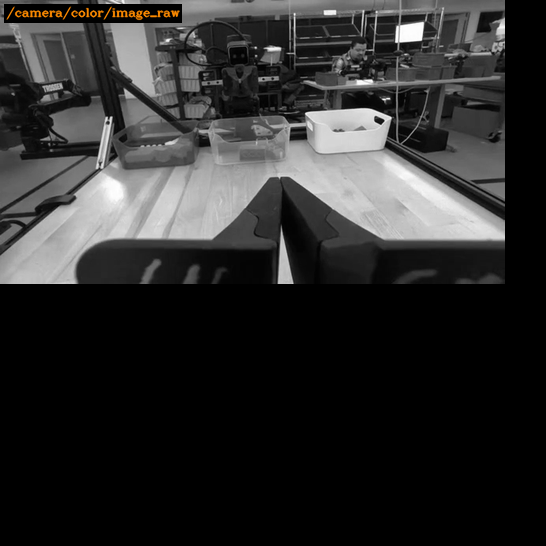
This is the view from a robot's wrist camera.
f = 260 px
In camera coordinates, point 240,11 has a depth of 395.5 cm.
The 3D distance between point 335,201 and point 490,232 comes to 19.7 cm.
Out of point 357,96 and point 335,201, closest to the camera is point 335,201.
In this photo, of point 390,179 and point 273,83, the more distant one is point 273,83.
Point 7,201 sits 207.1 cm from the camera.
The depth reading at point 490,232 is 33.2 cm.
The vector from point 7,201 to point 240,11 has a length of 362.7 cm.
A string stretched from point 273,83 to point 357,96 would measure 248.6 cm.
